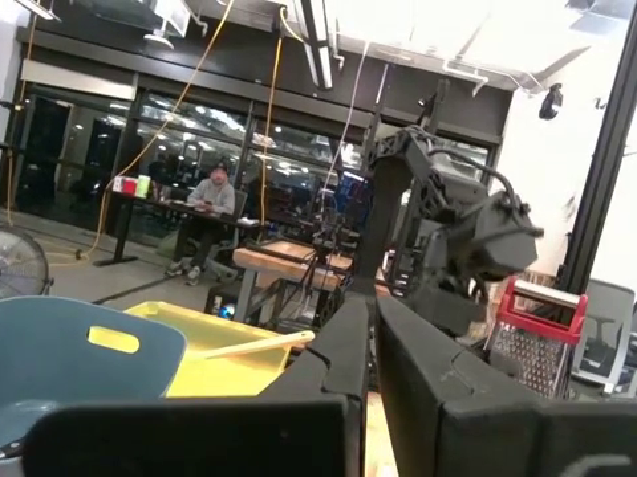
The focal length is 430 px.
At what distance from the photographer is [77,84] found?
474.3 centimetres

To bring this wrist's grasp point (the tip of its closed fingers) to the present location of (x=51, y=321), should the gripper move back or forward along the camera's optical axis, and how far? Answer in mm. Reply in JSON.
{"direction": "forward", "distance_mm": 367}

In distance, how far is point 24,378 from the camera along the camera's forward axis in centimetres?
46.7

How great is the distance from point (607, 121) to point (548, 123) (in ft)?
12.893

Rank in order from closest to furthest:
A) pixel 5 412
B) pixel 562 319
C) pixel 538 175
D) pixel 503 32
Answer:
pixel 5 412
pixel 562 319
pixel 503 32
pixel 538 175

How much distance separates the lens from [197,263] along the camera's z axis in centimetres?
422.1

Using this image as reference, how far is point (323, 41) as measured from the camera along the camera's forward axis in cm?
335.0

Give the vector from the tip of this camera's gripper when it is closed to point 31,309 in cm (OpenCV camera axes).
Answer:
(-32.0, 5.6, 35.6)

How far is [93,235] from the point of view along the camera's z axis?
15.372 feet

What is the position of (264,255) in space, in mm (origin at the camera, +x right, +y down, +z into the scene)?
(-274, 86, 2231)

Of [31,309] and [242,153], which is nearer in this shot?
[31,309]

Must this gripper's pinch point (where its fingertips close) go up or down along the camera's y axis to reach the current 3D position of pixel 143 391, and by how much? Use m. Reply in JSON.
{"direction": "down", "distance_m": 0.147}

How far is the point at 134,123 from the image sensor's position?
471.6cm

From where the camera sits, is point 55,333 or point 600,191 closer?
point 55,333

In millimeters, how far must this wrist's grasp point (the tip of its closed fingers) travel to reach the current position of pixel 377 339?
15

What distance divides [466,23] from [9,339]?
3950mm

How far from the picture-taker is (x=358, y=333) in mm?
82

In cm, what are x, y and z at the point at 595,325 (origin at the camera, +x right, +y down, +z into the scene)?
(200.5, 62.9, 299.8)

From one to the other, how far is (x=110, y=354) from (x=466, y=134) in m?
4.610

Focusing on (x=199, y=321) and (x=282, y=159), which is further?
(x=282, y=159)

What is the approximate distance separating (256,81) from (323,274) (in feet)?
10.566

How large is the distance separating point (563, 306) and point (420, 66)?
425.4 centimetres

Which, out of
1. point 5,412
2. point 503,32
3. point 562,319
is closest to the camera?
point 5,412

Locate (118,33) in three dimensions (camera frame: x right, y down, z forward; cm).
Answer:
(-213.8, -220.0, 467.8)

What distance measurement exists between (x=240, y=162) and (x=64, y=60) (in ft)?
7.312

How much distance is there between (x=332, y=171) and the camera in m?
4.539

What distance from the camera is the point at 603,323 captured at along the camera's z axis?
2979mm
